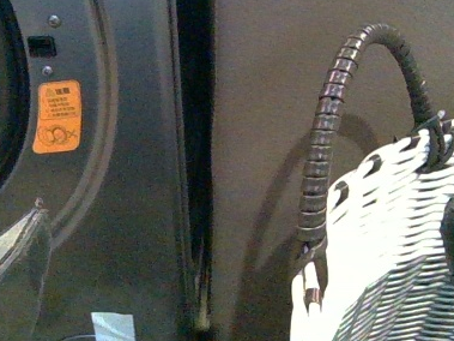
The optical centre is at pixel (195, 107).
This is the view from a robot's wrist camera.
Please provide the x, y, z coordinates, in cm, of the orange sticker in a frame centered at the closed fingertips of the gripper and aligned with the camera (x right, y down, z forward).
=> (-11.0, -0.4, 25.4)
What is the vector from the point where the gripper's fingertips close together to the dark handle? Camera axes: x right, y down, z forward. Unit: cm.
=> (4.3, 3.0, 10.8)
